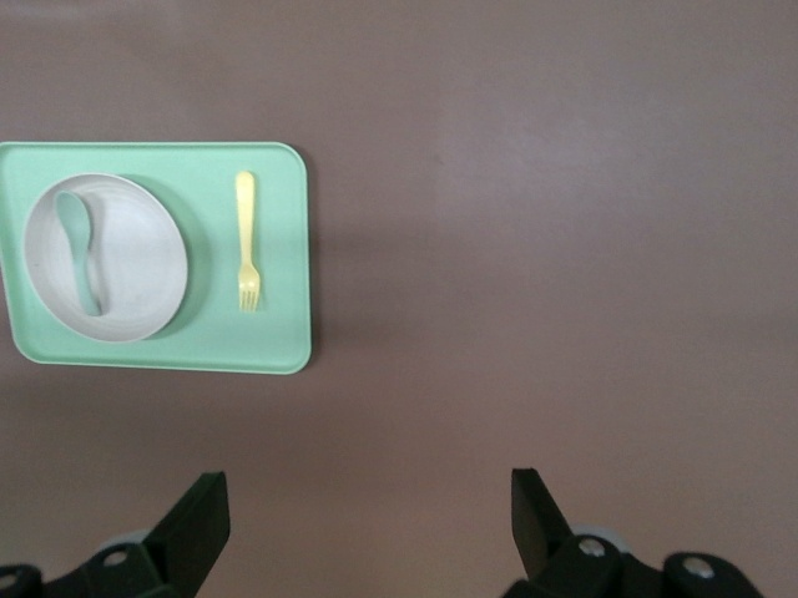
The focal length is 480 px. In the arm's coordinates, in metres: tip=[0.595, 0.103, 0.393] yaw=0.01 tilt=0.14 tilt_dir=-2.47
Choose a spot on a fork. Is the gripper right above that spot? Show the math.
Fork: at (245, 181)
Where the gripper would land: (427, 283)
Error right in the image ≈ -0.202 m
Error up in the image ≈ 0.115 m
Image right, in the arm's axes = (cos(yaw), sin(yaw)) = (cos(0.01), sin(0.01)) = (1.000, 0.010)
Image up, in the arm's axes = (-sin(yaw), cos(yaw)) = (-0.010, 1.000)
Move = error right × image right + error up × image up = -0.202 × (1.000, 0.010) + 0.115 × (-0.010, 1.000) = (-0.203, 0.113) m
Target = tip + move = (0.595, 0.103) + (-0.203, 0.113) = (0.392, 0.216) m
Distance to move = √((-0.203)² + 0.113²) = 0.232 m
Lined up (within 0.02 m)? 0.232 ≥ 0.02, so no
